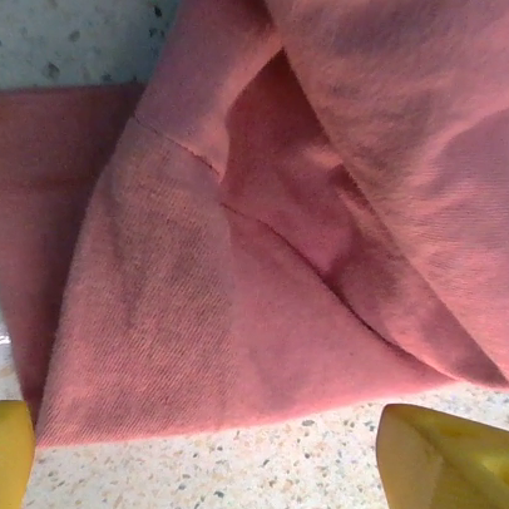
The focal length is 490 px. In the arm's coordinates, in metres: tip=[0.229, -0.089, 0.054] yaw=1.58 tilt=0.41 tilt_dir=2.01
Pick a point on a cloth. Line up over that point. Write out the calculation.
Cloth: pixel (337, 209)
Where the gripper would land: (167, 367)
Gap right in the image: about 0.052 m
Gap up in the image: about 0.032 m
Image right, in the arm's axes = (cos(yaw), sin(yaw)) = (cos(1.58), sin(1.58)) = (-0.009, 1.000)
Image up, in the arm's axes = (-sin(yaw), cos(yaw)) = (-1.000, -0.009)
Move = gap right * image right + gap up * image up = 0.052 * (-0.009, 1.000) + 0.032 * (-1.000, -0.009) = (-0.032, 0.052) m
Goal = tip + move = (0.229, -0.089) + (-0.032, 0.052) = (0.197, -0.037) m
Length of the move = sqrt((-0.032)^2 + 0.052^2) = 0.061 m
Already lined up (within 0.02 m)? 0.061 >= 0.02, so no
